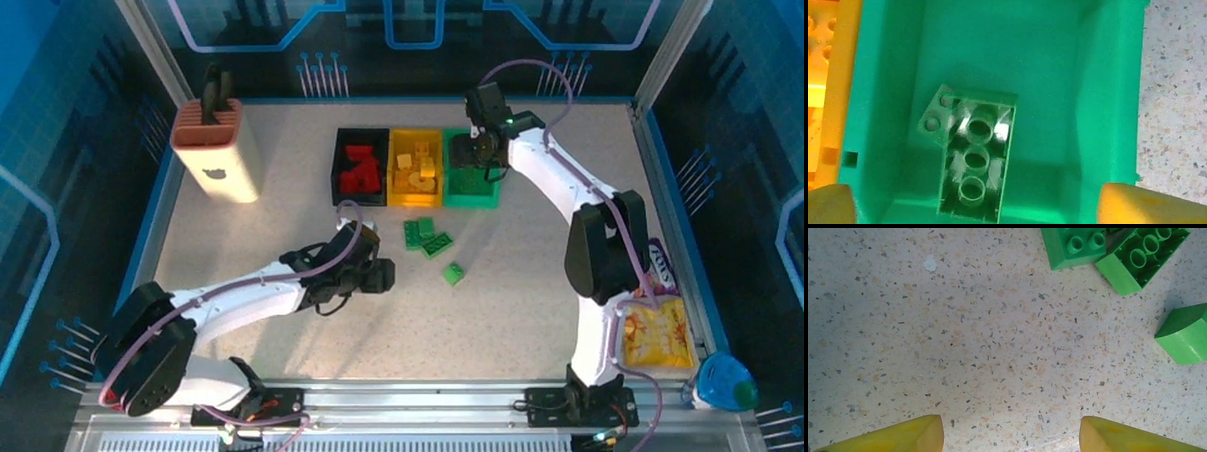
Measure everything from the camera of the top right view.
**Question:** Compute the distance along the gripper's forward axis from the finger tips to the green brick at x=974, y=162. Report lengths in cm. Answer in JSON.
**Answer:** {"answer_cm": 7.3}

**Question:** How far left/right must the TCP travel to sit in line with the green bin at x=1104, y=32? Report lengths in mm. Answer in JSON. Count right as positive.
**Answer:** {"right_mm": 61}

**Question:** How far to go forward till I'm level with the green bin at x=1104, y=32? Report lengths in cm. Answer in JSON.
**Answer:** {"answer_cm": 8.8}

